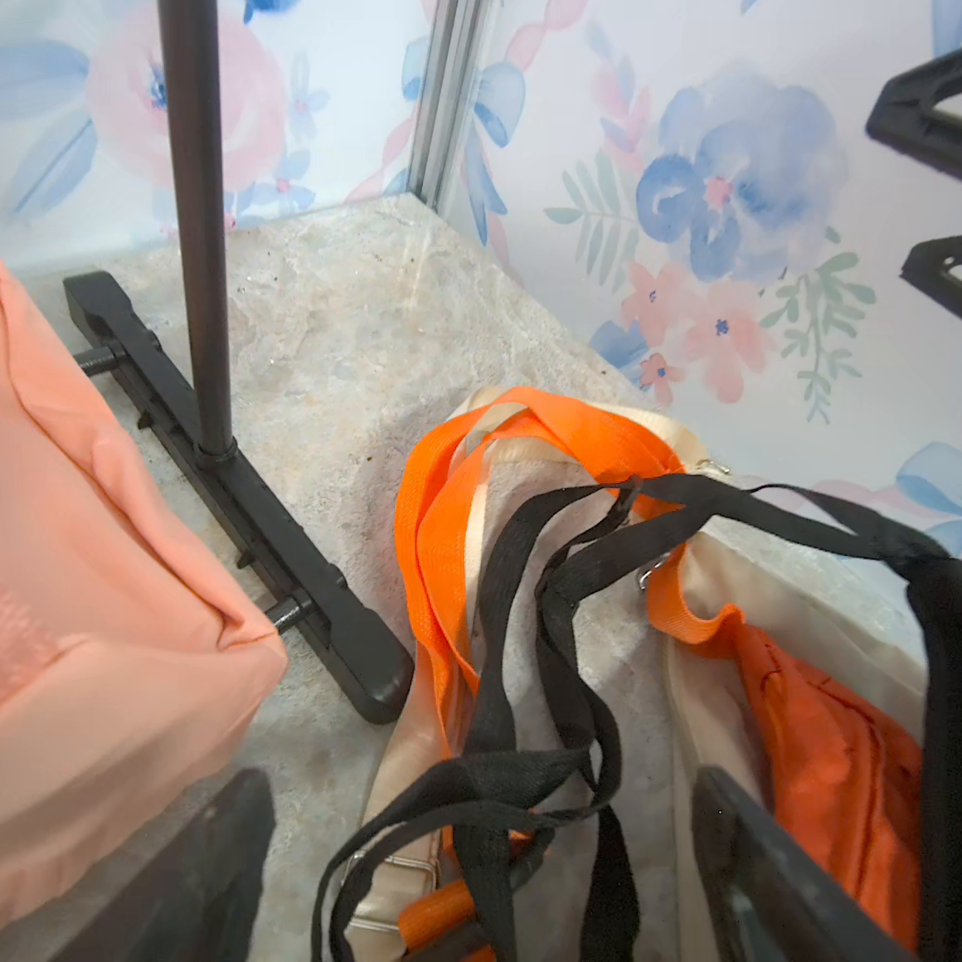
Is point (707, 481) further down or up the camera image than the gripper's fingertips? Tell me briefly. Point (707, 481) is further up in the camera image.
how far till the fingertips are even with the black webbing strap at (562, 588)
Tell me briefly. 198 millimeters ahead.
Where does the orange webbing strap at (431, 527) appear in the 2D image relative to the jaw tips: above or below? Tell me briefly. The orange webbing strap at (431, 527) appears above the jaw tips in the 2D image.
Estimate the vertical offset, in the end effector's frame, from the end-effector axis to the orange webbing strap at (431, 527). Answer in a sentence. You'd move 73 millimeters down.
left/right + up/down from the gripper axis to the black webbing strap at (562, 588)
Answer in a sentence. Move 45 millimeters right and 114 millimeters down.
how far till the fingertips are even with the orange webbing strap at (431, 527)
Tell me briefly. 195 millimeters ahead.
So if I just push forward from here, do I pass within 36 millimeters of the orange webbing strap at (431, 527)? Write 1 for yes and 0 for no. 0
